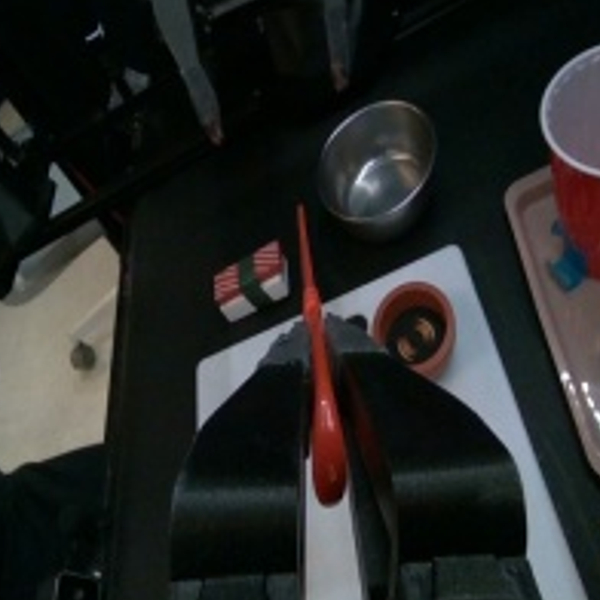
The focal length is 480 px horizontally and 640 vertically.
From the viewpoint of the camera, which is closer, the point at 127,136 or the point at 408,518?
the point at 408,518

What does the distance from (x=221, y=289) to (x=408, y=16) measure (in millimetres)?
372

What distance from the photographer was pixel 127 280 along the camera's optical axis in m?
0.620

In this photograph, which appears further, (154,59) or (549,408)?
(154,59)

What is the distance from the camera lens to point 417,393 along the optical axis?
94 mm

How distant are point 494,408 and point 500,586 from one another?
1.069 ft

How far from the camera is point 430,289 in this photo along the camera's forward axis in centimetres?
40.4

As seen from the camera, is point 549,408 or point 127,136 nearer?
point 549,408

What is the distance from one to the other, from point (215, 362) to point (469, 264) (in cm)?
25.8

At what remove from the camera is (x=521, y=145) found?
1.580ft

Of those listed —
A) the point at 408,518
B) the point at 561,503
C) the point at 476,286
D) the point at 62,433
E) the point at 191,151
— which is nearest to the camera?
the point at 408,518

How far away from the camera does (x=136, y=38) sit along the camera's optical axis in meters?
0.725

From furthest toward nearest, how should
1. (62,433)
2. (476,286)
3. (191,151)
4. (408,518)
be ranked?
(62,433)
(191,151)
(476,286)
(408,518)

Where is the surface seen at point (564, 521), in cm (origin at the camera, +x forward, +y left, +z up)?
(32.1, -17.6, -11.0)

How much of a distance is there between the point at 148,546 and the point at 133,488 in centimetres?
5.3

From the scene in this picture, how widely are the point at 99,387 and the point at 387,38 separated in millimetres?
1250

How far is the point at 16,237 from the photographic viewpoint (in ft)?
2.262

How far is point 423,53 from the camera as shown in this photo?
60.8cm

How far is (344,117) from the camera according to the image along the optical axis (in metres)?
0.604

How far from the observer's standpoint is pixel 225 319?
0.520 m

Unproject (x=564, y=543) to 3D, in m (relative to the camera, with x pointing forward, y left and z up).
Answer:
(0.316, -0.173, -0.119)

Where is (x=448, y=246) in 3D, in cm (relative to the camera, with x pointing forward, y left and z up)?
(45.7, -14.1, 3.8)
